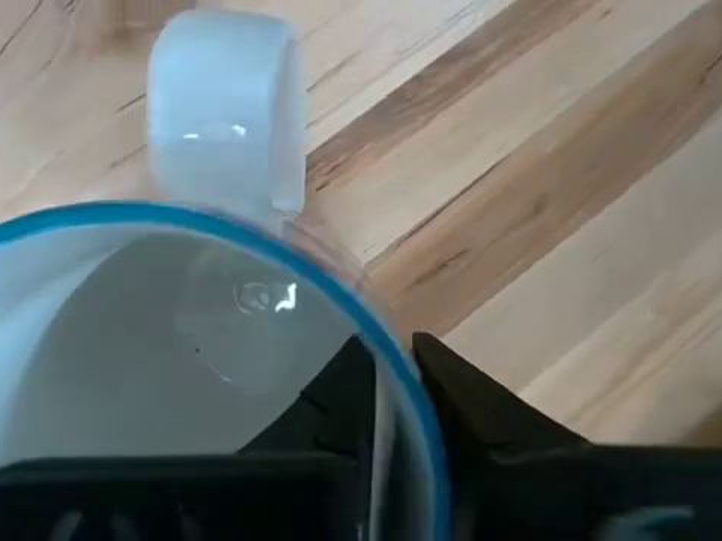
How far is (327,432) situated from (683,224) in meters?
0.214

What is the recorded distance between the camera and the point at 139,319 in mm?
151

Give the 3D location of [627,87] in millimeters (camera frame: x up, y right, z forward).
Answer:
(73, 106, 196)

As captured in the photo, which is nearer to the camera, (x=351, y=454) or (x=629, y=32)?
(x=351, y=454)

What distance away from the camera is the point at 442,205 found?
186 millimetres

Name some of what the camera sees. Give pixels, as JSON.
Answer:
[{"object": "white handle", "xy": [227, 104]}]

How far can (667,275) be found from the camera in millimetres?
218

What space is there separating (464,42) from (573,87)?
0.159 ft

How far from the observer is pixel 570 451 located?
0.053 metres

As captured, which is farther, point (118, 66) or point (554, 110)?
point (554, 110)

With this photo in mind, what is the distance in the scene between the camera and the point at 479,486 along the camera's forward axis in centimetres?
6.8

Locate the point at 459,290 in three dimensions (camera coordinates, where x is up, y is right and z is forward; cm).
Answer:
(-0.8, 3.9, 19.5)

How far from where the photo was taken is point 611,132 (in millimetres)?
198

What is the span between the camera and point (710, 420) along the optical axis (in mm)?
241

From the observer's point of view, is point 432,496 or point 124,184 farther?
point 124,184

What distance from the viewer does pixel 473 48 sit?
17.7 centimetres

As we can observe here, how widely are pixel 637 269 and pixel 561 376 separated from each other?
0.185ft

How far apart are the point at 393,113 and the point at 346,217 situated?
1.59 inches
